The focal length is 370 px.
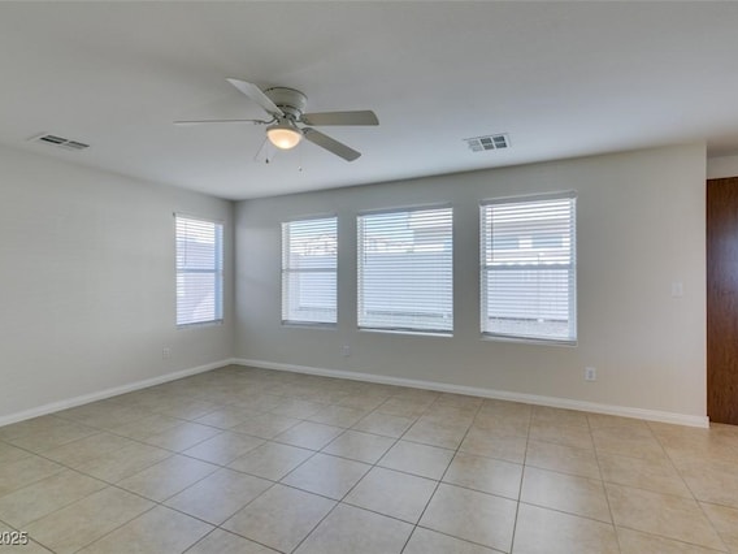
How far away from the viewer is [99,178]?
4138 millimetres

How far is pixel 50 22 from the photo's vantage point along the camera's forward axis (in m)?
1.75

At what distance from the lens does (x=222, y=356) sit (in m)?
5.70

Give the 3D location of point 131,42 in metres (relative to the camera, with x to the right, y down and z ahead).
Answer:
(-1.22, -1.21, 1.89)

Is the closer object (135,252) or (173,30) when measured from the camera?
(173,30)

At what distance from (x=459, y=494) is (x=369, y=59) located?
264 centimetres

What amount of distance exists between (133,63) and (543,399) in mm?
4426

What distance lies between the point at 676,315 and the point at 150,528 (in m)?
4.41

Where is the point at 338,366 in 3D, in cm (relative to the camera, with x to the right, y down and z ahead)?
(-42, 122, 500)

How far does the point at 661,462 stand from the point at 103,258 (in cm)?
562

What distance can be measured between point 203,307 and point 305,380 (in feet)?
6.35

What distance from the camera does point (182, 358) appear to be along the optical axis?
16.6 ft

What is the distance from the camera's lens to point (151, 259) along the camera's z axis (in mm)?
4671

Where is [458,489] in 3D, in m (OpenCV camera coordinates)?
(0.57, 1.36, 2.34)

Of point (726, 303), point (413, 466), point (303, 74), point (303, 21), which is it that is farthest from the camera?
point (726, 303)

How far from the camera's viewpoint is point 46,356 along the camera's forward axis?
12.1 ft

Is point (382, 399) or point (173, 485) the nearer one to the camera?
point (173, 485)

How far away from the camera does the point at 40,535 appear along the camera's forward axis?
6.37ft

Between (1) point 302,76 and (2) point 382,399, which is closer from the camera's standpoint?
(1) point 302,76

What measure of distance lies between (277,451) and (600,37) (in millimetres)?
3362

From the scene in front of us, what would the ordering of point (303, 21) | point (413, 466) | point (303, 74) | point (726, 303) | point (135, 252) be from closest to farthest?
1. point (303, 21)
2. point (303, 74)
3. point (413, 466)
4. point (726, 303)
5. point (135, 252)

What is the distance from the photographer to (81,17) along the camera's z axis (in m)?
1.71

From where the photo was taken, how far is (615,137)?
10.3 feet
